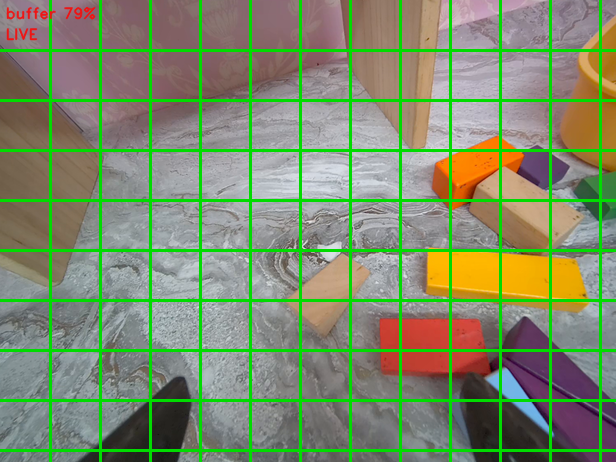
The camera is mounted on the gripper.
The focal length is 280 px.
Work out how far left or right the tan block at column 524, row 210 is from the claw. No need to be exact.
Right by 5 inches
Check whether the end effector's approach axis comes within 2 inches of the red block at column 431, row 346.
No
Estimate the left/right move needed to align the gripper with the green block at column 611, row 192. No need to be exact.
Right by 8 inches
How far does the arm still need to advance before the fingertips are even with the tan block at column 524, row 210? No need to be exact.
4 inches
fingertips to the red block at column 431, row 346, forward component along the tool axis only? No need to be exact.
2 inches
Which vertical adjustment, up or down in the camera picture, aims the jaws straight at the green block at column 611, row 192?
Up
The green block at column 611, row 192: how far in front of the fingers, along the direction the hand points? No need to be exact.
5 inches
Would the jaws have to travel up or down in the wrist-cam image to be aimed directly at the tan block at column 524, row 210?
Up
